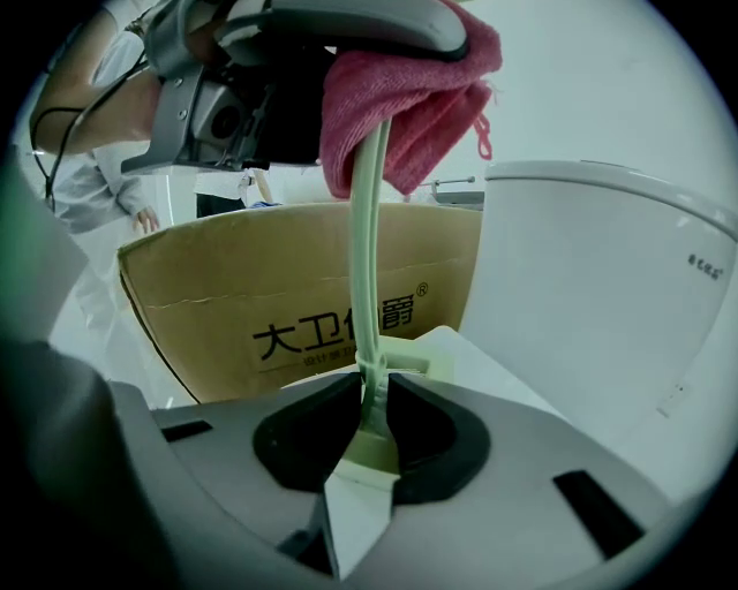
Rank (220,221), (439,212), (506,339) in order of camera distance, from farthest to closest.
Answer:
(439,212), (506,339), (220,221)

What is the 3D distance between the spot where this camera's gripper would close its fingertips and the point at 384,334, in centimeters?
31.7

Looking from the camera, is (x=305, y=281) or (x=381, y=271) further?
(x=381, y=271)

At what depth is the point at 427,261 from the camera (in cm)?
37.6

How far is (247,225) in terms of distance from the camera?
0.691 ft

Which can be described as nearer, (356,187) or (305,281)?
(356,187)

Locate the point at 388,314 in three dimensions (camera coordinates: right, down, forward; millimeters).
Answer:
(39, 54, 396)

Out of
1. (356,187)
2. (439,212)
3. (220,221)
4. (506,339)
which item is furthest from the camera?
(439,212)

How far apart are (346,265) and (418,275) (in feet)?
0.555

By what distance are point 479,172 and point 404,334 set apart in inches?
20.81

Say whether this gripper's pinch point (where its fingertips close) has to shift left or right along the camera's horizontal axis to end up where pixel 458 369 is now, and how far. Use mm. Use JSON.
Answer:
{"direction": "right", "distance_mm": 135}

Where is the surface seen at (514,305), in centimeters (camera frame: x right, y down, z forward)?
(21.8, 2.3, 21.8)

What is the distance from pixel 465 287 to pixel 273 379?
0.527 m

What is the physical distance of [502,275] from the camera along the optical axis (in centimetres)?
23.4

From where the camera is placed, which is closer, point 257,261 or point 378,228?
point 257,261

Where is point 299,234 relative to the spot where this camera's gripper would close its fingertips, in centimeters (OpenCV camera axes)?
(-10.4, -14.0, 14.2)

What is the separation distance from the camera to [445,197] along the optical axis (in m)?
0.520

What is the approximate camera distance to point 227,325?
0.247m

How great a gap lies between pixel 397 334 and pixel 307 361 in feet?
0.737

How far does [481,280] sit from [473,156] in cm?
43.9

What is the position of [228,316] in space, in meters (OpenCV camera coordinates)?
(-0.241, 0.043, 0.244)

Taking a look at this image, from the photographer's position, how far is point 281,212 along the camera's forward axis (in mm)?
225

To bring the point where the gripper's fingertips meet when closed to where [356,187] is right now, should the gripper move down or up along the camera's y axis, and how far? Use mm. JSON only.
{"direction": "up", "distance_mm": 106}

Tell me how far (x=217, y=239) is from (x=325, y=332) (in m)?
0.248

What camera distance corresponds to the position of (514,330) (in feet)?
0.723

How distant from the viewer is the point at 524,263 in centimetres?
19.6

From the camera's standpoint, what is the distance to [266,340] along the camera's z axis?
0.934 ft
